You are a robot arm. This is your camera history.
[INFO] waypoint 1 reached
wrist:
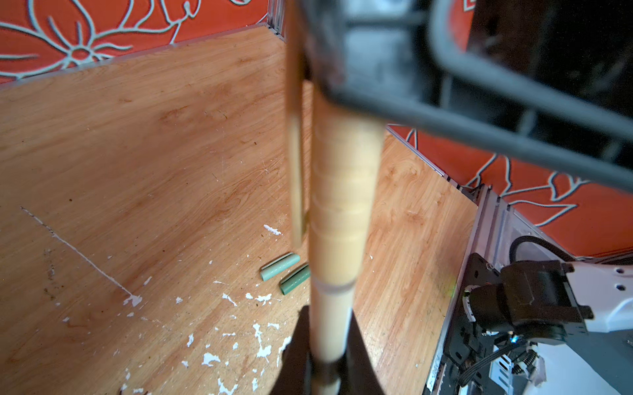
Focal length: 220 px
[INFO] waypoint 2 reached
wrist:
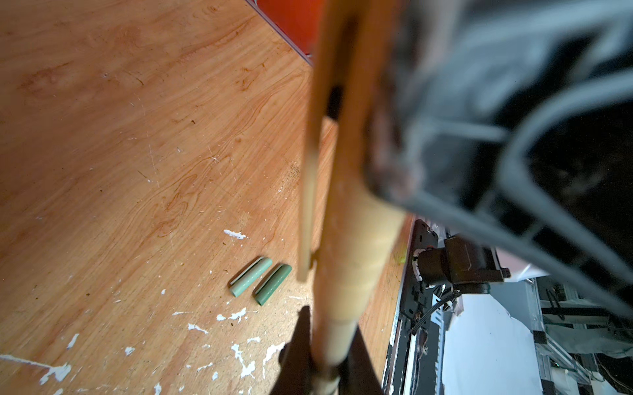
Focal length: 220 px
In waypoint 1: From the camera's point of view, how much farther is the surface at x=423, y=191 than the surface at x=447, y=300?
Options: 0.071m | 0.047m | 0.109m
0.109m
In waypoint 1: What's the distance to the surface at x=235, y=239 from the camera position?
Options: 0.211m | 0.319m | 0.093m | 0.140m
0.319m
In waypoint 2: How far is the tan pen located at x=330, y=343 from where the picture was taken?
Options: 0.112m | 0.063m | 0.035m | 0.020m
0.063m
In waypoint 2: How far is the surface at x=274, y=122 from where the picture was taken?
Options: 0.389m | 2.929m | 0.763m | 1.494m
0.389m
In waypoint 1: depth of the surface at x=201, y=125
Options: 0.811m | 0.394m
0.394m
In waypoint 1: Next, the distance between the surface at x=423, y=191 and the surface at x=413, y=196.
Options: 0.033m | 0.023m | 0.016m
0.033m
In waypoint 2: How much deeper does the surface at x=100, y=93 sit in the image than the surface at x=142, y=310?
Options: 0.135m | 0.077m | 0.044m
0.044m
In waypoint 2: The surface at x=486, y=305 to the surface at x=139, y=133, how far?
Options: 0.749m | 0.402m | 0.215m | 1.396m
0.749m
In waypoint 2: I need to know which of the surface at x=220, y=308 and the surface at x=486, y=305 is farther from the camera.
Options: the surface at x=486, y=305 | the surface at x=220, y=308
the surface at x=486, y=305
